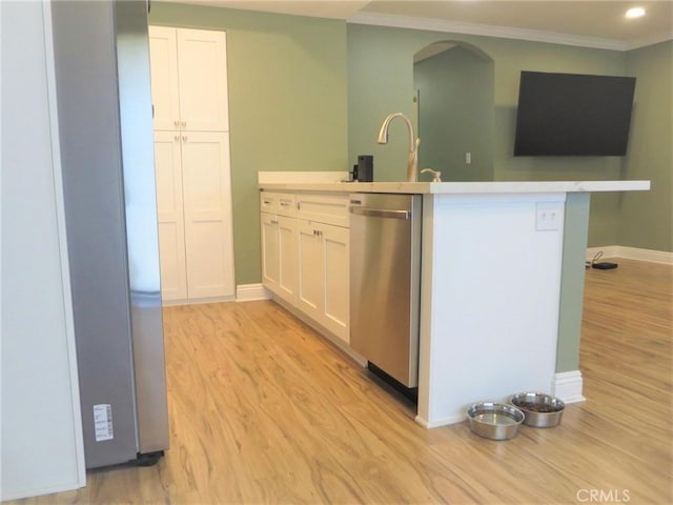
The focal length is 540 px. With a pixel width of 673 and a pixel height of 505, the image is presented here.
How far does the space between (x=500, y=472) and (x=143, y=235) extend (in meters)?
1.38

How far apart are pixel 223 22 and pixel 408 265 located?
2.88 metres

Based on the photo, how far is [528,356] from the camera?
2.23 meters

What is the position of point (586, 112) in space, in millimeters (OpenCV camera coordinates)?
(2625, -1476, 5633)

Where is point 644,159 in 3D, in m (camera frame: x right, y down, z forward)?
(3.49, -1.06, 6.09)

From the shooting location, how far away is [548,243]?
219 cm

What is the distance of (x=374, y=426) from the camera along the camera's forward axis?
208 cm

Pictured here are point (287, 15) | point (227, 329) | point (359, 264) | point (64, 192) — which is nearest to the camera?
point (64, 192)

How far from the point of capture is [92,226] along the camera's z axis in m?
1.61

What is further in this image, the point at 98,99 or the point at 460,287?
the point at 460,287

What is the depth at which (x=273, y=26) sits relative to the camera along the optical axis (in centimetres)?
418

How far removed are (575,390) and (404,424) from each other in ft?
2.67

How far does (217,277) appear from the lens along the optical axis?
424 cm

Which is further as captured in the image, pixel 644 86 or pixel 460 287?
pixel 644 86

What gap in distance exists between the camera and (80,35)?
1.54m

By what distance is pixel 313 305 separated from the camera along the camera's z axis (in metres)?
3.17

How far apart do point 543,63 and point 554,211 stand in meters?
4.26

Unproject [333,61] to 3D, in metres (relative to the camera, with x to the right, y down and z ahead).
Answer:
(-0.02, -1.56, 4.38)

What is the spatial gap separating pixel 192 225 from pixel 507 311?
2.72m

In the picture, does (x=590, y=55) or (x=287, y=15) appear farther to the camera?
(x=590, y=55)

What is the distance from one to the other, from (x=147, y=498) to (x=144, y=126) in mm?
1131

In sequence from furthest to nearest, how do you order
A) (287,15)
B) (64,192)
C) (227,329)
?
(287,15), (227,329), (64,192)

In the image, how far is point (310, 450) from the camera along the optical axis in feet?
6.23
